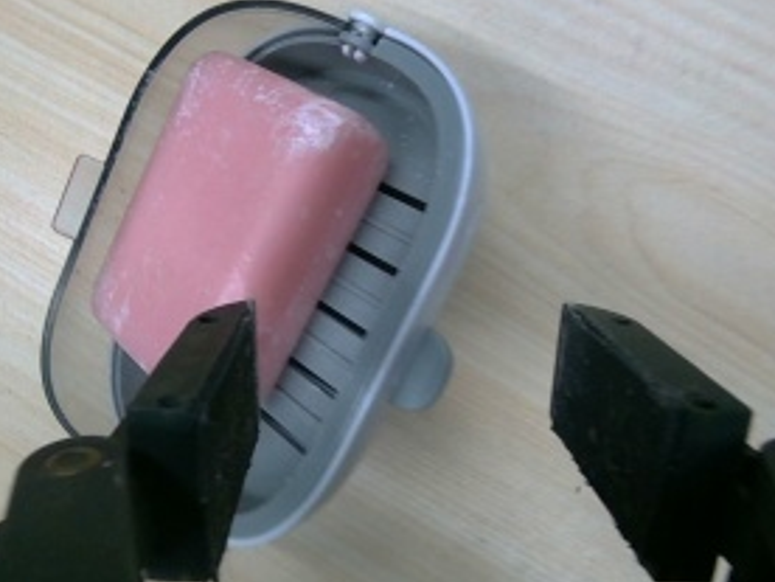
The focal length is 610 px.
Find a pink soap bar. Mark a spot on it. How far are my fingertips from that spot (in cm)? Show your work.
Where the fingertips would meet: pixel (403, 347), depth ≈ 11.2 cm
Pink soap bar: pixel (254, 192), depth ≈ 15.0 cm
Ahead = object depth − fingertip depth = 15.0 − 11.2 = 3.8 cm
Right of the fingertips ≈ -3.4 cm
Down from the fingertips ≈ -3.6 cm
Total distance = √(ahead² + right² + down²) = √(3.8² + (-3.4)² + (-3.6)²) = 6.2 cm
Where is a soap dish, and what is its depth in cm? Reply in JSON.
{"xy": [372, 361], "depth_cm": 15.3}
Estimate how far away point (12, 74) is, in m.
0.206
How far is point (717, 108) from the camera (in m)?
0.173
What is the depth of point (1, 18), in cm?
20.5
